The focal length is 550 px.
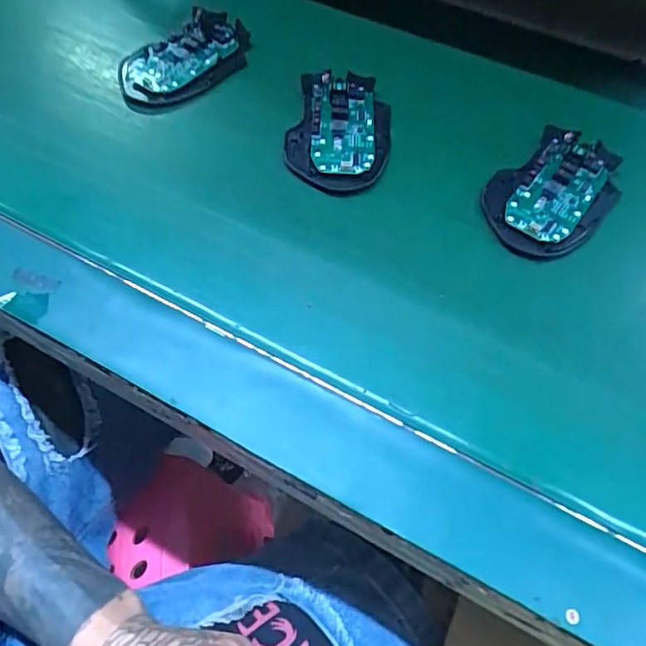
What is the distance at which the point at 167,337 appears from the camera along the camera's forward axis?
1.046 ft

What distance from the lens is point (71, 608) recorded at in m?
0.316

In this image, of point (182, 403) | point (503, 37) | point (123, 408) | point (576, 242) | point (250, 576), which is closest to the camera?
point (182, 403)

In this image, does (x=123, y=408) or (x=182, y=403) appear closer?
(x=182, y=403)

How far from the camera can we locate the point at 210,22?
1.453 feet

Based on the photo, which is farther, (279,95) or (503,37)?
(503,37)

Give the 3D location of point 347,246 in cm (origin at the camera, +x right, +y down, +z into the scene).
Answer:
(1.7, -5.5, 39.1)

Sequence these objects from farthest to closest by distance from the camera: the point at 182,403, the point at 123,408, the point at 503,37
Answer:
1. the point at 123,408
2. the point at 503,37
3. the point at 182,403

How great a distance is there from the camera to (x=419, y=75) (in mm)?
402

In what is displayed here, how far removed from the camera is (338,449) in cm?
28.7

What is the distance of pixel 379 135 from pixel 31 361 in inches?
12.22

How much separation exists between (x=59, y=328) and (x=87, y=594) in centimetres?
15.9

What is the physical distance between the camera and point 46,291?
0.331m

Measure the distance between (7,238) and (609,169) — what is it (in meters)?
0.410

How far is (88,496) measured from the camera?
44.4 centimetres

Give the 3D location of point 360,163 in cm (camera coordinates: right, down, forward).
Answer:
(2.7, -11.2, 38.5)

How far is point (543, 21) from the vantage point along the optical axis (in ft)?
1.591

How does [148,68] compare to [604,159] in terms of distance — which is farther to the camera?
[148,68]

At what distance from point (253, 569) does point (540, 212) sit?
32.9 centimetres

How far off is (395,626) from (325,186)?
30.0 cm

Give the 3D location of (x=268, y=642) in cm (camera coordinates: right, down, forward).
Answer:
(-3.6, 20.9, 35.8)

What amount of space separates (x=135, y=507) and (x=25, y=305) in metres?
0.408

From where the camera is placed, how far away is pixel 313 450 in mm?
287
